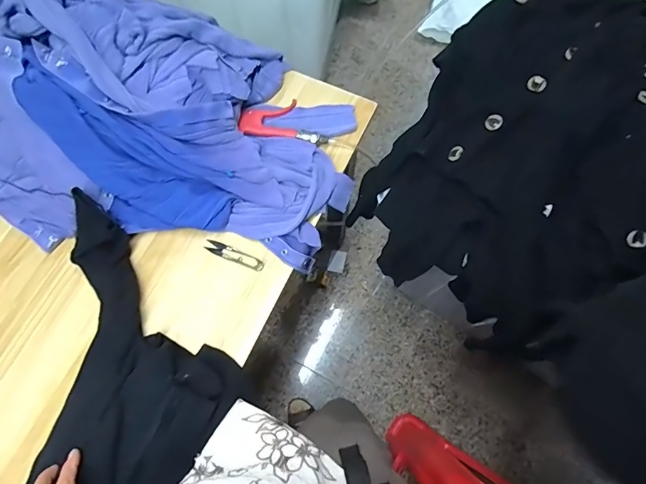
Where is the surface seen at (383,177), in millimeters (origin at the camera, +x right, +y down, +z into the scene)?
(113, -120, 758)

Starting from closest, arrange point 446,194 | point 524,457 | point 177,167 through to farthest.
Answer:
point 177,167
point 446,194
point 524,457

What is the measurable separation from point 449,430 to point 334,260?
0.631m

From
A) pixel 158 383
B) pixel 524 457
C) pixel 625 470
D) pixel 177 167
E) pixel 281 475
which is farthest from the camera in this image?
pixel 524 457

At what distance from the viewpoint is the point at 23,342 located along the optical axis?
622mm

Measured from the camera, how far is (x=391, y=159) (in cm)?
75.2

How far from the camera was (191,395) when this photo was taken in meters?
0.563

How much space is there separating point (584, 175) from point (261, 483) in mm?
619

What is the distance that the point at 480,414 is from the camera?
1233 millimetres

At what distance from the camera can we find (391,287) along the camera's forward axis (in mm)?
1364

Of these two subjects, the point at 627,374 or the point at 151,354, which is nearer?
the point at 627,374

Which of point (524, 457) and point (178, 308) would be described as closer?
point (178, 308)

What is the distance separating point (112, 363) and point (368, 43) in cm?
157.2

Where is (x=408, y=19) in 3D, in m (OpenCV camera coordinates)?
(0.358, -0.936, 1.720)

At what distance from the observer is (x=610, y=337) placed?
31.1cm

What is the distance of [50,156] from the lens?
0.611 metres

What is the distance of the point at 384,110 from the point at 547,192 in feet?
3.418

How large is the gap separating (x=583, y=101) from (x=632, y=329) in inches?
18.99

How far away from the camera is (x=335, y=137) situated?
2.386 feet

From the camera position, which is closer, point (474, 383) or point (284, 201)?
point (284, 201)

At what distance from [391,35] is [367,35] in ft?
0.328

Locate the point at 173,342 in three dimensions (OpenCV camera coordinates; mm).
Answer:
(-223, 150, 610)

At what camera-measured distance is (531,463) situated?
1193 millimetres
